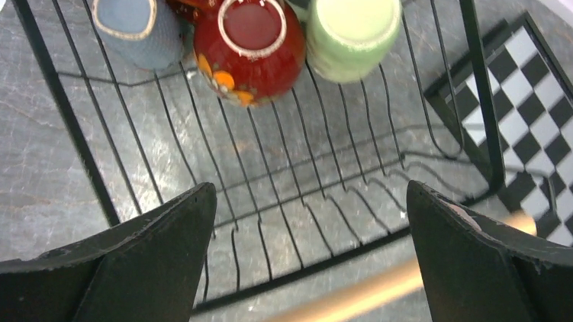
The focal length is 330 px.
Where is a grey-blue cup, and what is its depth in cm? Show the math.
Pixel: (136, 24)
Endpoints: (98, 32), (171, 10)
Size in pixels = sqrt((171 - 98)^2 + (32 - 10)^2) = 76 px
Real size ≈ 5.8 cm
Distance from the camera = focal length * real size / size in pixels = 330 * 5.8 / 76 = 25.2 cm
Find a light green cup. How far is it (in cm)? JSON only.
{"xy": [350, 16], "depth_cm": 27.8}
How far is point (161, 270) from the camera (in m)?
0.095
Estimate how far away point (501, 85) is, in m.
0.408
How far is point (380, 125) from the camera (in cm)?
41.5
